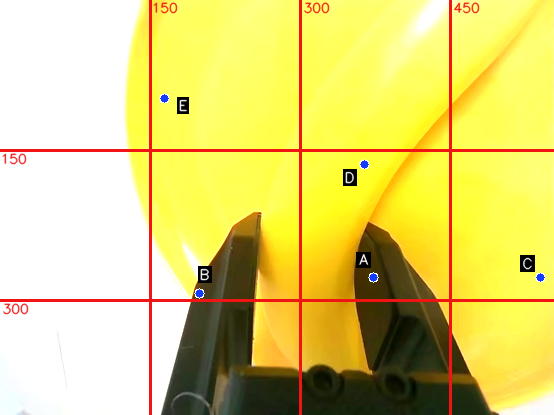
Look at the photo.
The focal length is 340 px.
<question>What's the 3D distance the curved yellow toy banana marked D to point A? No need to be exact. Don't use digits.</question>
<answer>Three centimetres.</answer>
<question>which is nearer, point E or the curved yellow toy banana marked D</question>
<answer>The curved yellow toy banana marked D.</answer>
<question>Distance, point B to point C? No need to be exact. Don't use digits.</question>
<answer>Ten centimetres.</answer>
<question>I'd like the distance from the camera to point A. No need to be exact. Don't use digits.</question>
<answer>Ten centimetres.</answer>
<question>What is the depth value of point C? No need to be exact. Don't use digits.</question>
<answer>Ten centimetres.</answer>
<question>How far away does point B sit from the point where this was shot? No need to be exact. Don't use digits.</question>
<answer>Nine centimetres.</answer>
